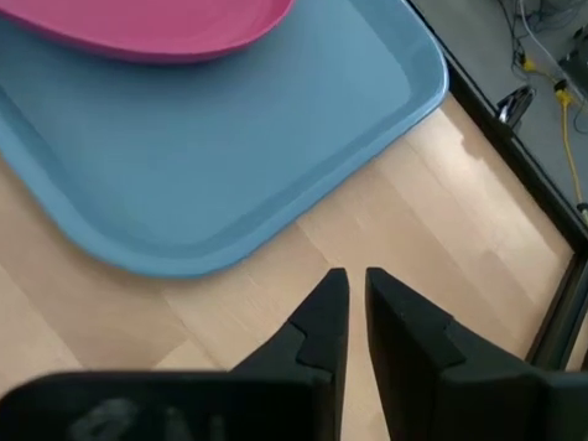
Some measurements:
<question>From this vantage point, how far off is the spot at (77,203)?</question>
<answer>19.8 cm</answer>
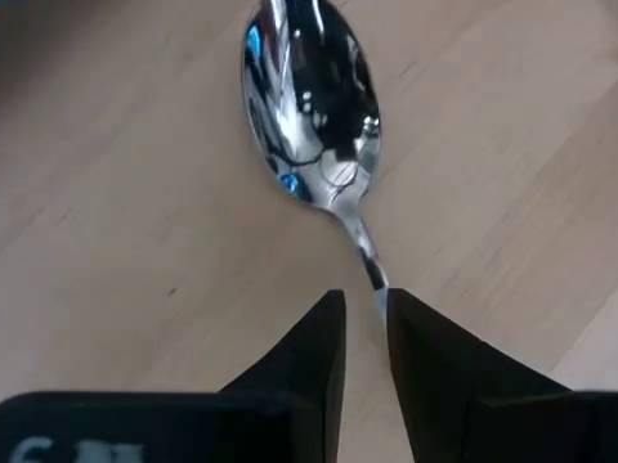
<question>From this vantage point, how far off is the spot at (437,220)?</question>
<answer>11.9 cm</answer>
